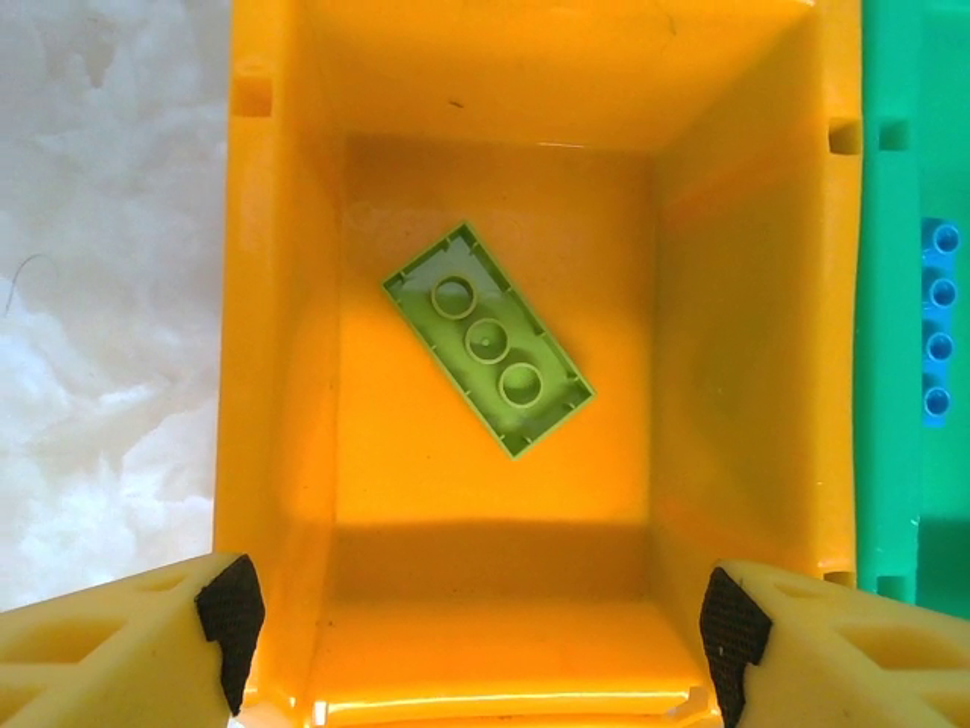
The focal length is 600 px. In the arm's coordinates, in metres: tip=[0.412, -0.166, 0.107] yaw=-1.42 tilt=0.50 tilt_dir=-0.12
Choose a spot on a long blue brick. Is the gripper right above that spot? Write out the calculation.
Long blue brick: at (940, 319)
Going straight down, the gripper lands at: (436, 489)
Gap right in the picture: about 0.150 m
Gap up in the picture: about 0.053 m
Picture right, in the arm's axes = (cos(yaw), sin(yaw)) = (cos(-1.42), sin(-1.42)) = (0.150, -0.989)
Picture up, in the arm's axes = (-sin(yaw), cos(yaw)) = (0.989, 0.150)
Move = gap right * picture right + gap up * picture up = 0.150 * (0.150, -0.989) + 0.053 * (0.989, 0.150) = (0.075, -0.140) m
Goal = tip + move = (0.412, -0.166) + (0.075, -0.140) = (0.487, -0.306) m
Length of the move = sqrt(0.075^2 + (-0.140)^2) = 0.159 m
Lined up (within 0.02 m)? 0.159 >= 0.02, so no
